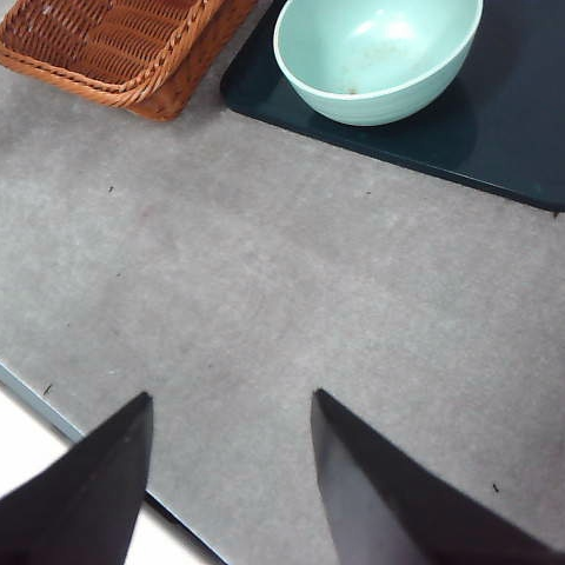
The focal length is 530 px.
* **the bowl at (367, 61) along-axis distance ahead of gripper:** 29.7 cm
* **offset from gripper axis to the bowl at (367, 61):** 9.6 cm right; 8.0 cm up
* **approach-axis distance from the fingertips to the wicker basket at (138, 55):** 39.1 cm
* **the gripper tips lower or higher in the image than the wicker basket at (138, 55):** Lower
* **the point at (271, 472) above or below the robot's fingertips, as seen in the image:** Below
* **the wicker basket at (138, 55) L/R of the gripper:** Left
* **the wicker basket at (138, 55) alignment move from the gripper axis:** 7.8 cm left; 8.7 cm up
